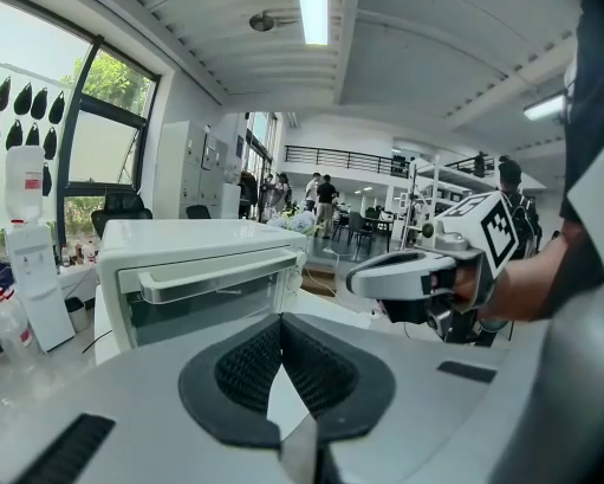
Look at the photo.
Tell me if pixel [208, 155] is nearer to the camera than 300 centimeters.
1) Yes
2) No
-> 1
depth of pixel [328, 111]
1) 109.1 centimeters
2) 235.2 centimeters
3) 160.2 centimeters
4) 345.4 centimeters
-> 2
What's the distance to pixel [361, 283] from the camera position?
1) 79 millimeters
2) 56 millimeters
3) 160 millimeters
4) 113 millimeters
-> 3
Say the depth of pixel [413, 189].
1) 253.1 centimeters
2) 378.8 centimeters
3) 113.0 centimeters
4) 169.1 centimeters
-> 1
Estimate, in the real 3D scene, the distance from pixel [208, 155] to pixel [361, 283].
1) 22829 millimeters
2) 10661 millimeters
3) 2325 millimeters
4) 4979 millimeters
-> 3
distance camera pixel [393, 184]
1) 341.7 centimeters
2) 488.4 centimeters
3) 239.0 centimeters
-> 2
